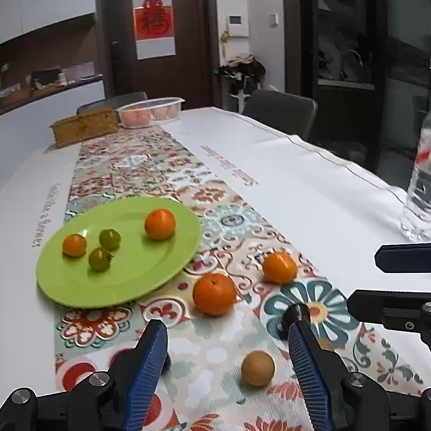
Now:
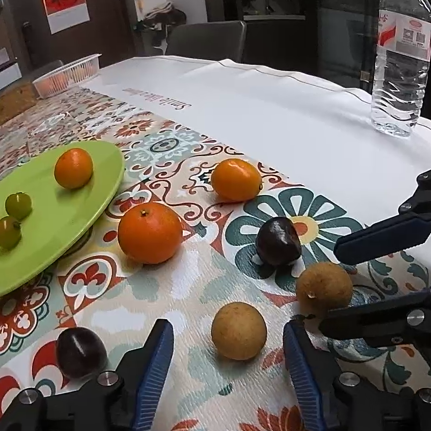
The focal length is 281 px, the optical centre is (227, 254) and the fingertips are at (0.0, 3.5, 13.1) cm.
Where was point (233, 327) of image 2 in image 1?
[255, 364]
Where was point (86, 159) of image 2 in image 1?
[171, 221]
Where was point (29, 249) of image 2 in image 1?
[117, 279]
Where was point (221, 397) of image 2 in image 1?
[237, 405]
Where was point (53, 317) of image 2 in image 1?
[132, 332]
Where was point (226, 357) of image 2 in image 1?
[246, 381]
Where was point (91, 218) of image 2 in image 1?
[172, 273]
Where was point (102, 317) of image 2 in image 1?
[171, 341]
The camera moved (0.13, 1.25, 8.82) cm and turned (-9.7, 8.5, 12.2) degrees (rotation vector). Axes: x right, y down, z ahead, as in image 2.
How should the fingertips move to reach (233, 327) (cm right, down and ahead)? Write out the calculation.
In image 1: (255, 364)
Lens distortion: too large to triangulate
Depth by eye ≈ 11.9 cm
Right of the camera = (x - centre x) · depth / focal length = (233 - 227) · 11.9 / 281 = 0.3 cm
Down from the camera = (y - centre y) · depth / focal length = (327 - 254) · 11.9 / 281 = 3.1 cm
From the fingertips = (right, down, depth) - fingertips = (0.3, 3.1, 11.9) - (0.0, 3.5, 13.1) = (0.3, -0.4, -1.2) cm
Between the fingers? yes
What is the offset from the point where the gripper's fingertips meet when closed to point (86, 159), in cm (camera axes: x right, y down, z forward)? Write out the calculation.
In image 1: (171, 221)
Lens distortion: too large to triangulate
Depth by eye ≈ 22.8 cm
Right of the camera ≈ -13.2 cm
Down from the camera ≈ -8.9 cm
From the fingertips = (right, down, depth) - fingertips = (-13.2, -8.9, 22.8) - (0.0, 3.5, 13.1) = (-13.2, -12.4, 9.7) cm
Between the fingers? no
